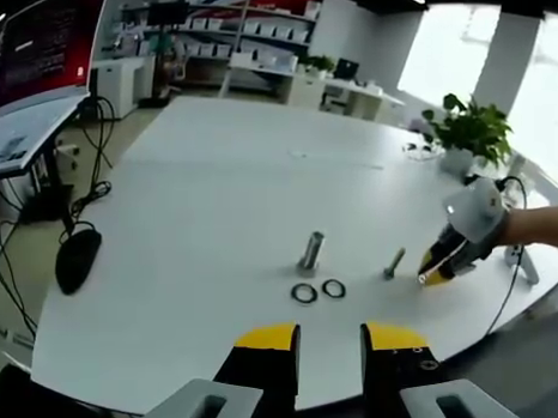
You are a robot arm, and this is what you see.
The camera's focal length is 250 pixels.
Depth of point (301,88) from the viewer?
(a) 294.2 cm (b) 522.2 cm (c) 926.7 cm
a
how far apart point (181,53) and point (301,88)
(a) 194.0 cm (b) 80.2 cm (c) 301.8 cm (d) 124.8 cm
c
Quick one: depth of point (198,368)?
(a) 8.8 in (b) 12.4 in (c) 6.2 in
a
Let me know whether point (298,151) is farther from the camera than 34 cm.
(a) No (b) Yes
b
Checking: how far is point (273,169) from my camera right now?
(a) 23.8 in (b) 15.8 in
a
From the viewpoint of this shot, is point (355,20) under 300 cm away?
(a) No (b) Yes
a
